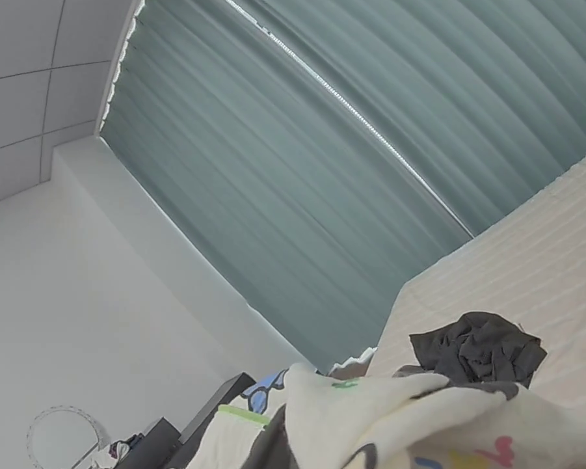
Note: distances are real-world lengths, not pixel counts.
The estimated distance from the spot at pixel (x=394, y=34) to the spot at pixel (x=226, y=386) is 8.2 ft.
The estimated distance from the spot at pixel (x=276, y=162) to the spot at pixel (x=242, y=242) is 2.4 ft.
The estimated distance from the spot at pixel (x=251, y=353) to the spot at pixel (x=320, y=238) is 3.6 ft.
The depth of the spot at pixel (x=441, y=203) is 5.3 ft.
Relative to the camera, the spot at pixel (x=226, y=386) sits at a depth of 7.8 ft.
